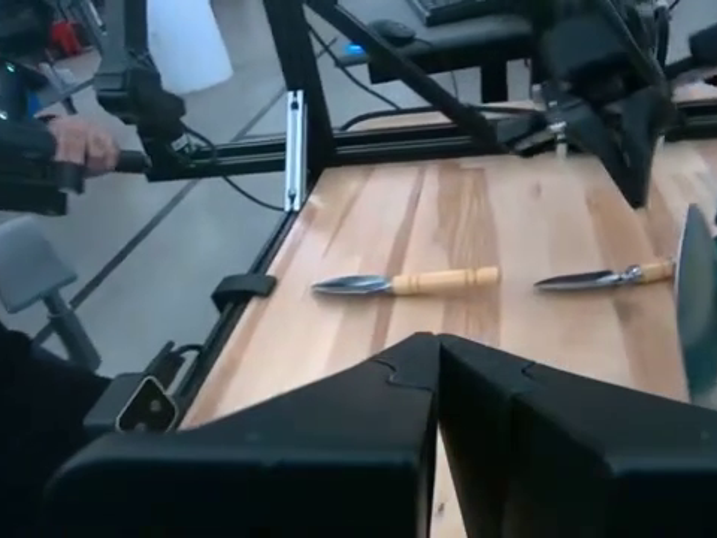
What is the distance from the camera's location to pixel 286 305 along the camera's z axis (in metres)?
0.453

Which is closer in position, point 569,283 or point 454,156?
point 569,283

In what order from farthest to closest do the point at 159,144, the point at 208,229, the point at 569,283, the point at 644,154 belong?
the point at 208,229 → the point at 159,144 → the point at 569,283 → the point at 644,154

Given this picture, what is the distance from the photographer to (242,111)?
3.546 metres

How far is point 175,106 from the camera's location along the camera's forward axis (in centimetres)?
70.4

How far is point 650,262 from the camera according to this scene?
397 mm

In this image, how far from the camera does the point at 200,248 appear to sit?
7.040 feet

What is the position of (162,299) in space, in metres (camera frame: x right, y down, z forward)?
(-0.744, 0.117, 1.896)

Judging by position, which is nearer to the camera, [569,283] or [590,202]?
[569,283]

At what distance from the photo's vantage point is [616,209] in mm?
464

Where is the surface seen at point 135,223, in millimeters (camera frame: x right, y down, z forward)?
(-1095, -224, 2459)

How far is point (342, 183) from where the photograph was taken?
629 millimetres

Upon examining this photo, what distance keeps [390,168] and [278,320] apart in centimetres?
28.8

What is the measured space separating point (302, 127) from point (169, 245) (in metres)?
1.785

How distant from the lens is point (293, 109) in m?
0.615

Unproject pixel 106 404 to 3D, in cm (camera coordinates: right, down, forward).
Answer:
(-16.1, 8.7, 32.1)

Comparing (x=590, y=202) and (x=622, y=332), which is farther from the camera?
(x=590, y=202)

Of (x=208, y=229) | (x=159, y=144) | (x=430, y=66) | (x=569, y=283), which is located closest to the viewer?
(x=569, y=283)

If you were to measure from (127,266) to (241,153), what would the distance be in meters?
1.633

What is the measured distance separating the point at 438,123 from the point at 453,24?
14.16 inches

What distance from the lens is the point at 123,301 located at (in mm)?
1936

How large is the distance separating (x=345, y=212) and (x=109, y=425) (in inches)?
13.08

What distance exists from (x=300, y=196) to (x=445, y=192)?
17.7 centimetres
